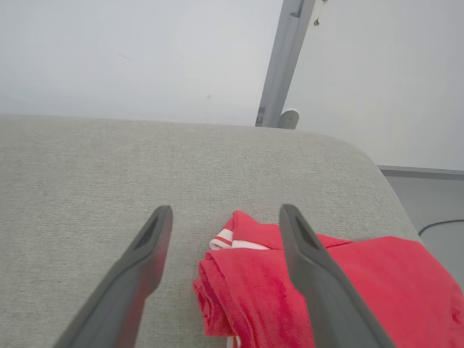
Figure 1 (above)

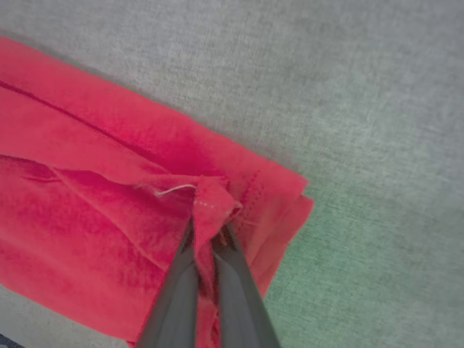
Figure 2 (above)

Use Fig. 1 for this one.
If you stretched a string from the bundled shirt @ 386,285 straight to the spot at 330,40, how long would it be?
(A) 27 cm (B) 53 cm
(B)
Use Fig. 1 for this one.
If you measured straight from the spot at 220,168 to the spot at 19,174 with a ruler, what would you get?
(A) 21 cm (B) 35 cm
(A)
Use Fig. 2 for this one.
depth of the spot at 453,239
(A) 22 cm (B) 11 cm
(B)
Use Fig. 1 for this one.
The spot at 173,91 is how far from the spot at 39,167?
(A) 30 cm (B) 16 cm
(A)
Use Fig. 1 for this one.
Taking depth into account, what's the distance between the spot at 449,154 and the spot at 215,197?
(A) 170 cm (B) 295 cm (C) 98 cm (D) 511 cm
(C)
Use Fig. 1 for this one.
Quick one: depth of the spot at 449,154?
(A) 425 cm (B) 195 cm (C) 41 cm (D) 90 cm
(D)
